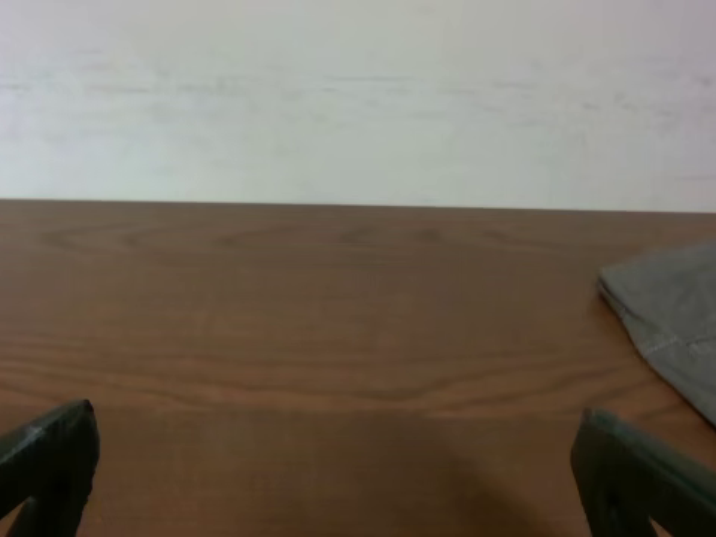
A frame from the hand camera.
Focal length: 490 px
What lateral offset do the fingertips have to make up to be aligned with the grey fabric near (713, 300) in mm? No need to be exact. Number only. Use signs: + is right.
299
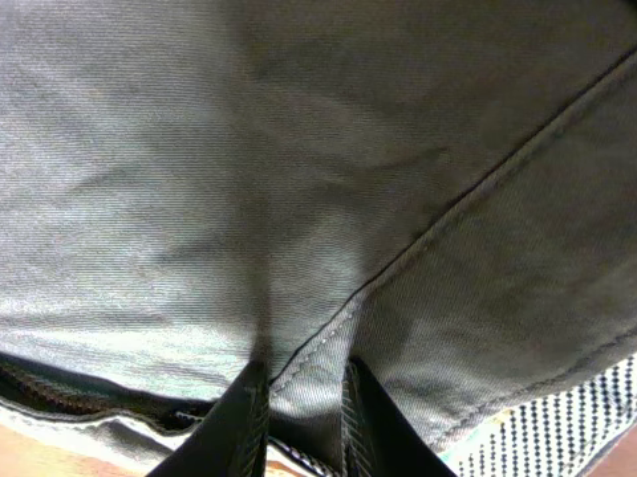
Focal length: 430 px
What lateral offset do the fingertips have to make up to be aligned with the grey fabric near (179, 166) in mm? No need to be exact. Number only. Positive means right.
-28
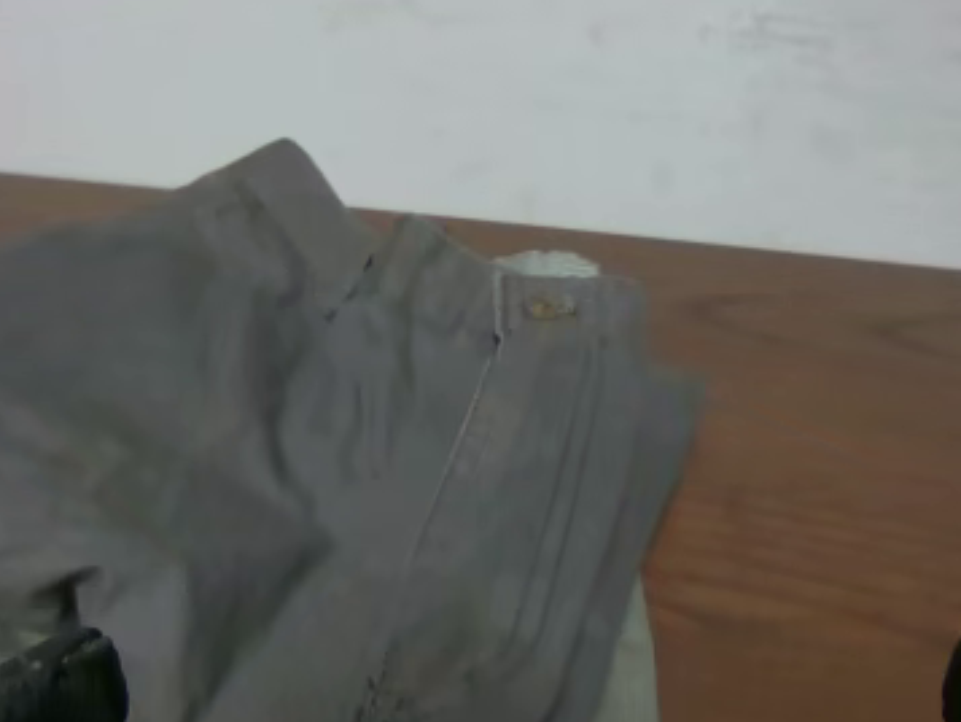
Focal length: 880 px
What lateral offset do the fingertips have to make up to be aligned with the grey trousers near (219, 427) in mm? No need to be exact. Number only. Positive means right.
-116
